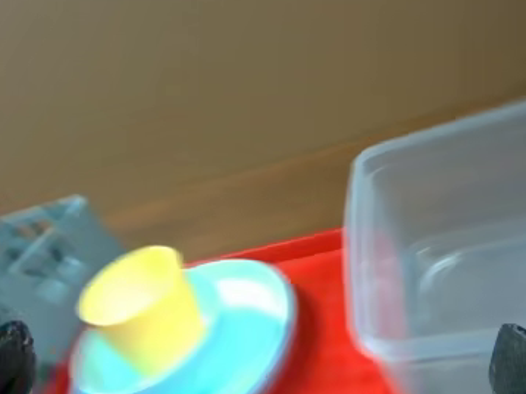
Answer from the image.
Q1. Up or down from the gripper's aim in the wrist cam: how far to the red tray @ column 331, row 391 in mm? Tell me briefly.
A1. Target offset 175 mm down.

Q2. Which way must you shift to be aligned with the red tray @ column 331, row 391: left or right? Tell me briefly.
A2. Right, that's it.

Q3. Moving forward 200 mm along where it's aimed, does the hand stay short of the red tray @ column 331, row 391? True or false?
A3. False.

